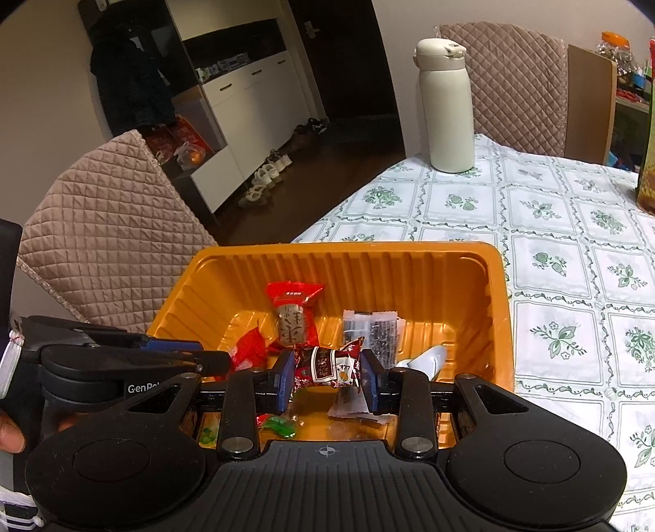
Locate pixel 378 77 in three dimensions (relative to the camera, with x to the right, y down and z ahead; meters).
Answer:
(0.456, -1.822, 2.251)

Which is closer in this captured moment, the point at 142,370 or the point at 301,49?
the point at 142,370

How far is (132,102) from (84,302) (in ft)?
4.949

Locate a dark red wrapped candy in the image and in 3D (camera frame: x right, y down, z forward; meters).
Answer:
[328,366], at (0.000, 0.039, 0.140)

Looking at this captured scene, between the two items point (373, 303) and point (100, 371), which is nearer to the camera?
point (100, 371)

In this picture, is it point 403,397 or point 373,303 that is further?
point 373,303

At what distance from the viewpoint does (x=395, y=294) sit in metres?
0.235

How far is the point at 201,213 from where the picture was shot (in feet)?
6.148

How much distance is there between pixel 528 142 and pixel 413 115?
522 millimetres

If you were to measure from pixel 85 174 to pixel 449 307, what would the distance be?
73.9cm

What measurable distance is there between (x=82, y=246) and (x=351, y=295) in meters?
0.619

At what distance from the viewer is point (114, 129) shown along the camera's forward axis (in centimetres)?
136.5

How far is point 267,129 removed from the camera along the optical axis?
2214 mm

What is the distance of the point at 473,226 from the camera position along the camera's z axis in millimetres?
304

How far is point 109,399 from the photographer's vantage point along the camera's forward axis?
10.3 cm

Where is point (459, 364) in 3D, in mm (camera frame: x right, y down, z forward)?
(96, 59, 202)

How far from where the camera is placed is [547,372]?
0.593 feet

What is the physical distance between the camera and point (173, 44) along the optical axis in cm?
131.0
